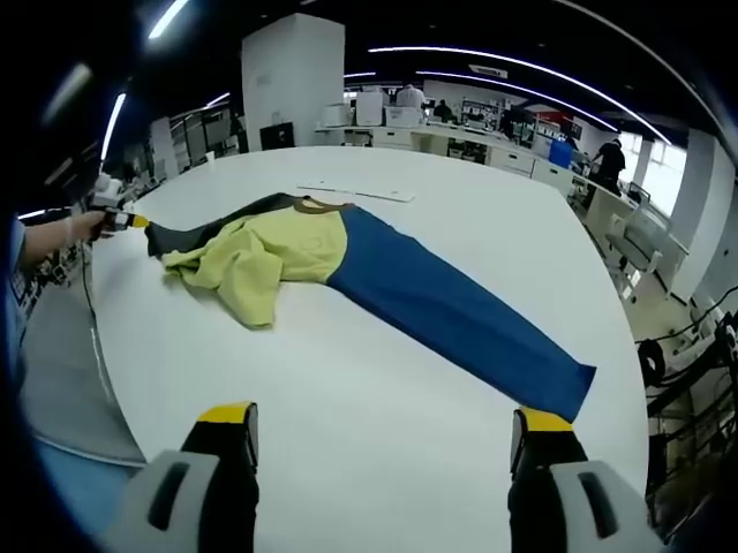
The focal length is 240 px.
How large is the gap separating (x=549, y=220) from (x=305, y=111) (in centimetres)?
295.1

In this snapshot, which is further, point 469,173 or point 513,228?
point 469,173

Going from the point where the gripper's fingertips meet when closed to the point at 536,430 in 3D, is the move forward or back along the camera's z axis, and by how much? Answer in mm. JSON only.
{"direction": "back", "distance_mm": 55}

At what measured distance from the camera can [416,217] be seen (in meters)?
0.411

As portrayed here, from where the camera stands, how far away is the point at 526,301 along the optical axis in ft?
0.848

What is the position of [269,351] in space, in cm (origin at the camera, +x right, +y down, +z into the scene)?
(-10.4, 5.3, 20.7)

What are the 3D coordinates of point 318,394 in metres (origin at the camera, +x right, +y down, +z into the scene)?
(-0.049, 0.079, 0.180)

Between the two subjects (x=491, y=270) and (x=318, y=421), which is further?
(x=491, y=270)

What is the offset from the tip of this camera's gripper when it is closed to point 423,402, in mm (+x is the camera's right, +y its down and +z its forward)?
(23, 28, 49)

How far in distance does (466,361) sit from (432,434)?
0.241 ft

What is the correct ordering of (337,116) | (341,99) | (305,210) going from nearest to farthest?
(305,210) → (337,116) → (341,99)

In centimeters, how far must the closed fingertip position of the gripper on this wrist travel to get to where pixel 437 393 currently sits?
6.8

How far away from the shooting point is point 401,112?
6.045ft

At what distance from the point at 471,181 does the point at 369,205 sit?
0.362m

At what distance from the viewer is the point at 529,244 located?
36.0 cm

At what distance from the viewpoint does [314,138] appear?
2422 mm

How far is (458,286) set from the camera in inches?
10.70

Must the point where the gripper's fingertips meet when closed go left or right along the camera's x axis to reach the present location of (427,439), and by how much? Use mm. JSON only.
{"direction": "right", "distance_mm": 23}

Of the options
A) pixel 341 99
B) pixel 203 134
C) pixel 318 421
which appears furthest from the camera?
pixel 203 134

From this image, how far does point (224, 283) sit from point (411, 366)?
22.0 centimetres

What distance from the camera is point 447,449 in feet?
0.482

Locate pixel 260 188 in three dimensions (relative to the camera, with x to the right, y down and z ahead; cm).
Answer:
(-33.3, -29.7, 56.8)

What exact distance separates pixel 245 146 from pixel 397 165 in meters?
3.240

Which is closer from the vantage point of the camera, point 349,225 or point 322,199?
point 349,225

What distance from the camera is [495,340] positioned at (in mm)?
216

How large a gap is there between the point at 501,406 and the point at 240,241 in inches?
12.65

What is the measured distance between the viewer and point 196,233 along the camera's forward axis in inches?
15.44
